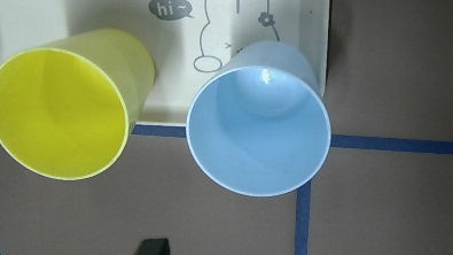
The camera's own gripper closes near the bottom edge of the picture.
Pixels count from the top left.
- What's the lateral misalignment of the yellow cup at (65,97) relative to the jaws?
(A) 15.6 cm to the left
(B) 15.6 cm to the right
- (A) 15.6 cm to the left
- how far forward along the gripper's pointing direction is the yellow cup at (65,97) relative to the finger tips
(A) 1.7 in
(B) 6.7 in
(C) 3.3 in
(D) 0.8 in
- (B) 6.7 in
